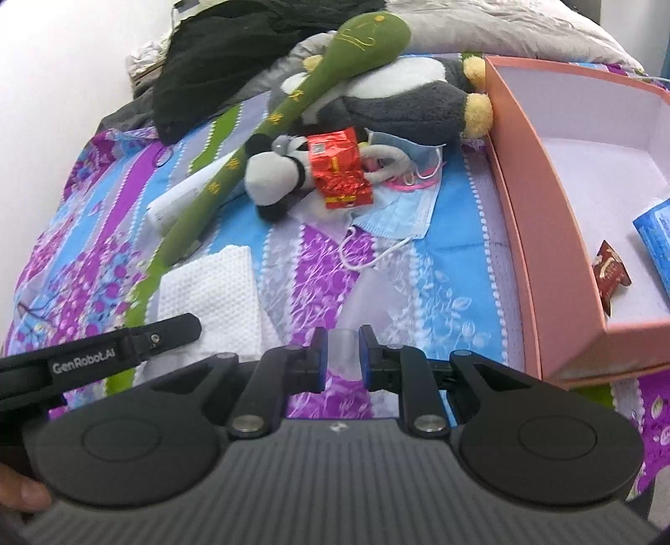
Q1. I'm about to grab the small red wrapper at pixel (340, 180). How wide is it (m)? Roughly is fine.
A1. 0.06 metres.

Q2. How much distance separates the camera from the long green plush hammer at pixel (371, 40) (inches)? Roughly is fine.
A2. 12 inches.

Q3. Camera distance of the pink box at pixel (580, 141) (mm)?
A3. 327 millimetres.

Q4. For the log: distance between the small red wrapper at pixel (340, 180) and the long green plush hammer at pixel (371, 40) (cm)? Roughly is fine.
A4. 19 centimetres.

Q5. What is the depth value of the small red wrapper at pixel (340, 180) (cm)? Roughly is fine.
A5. 33 centimetres.

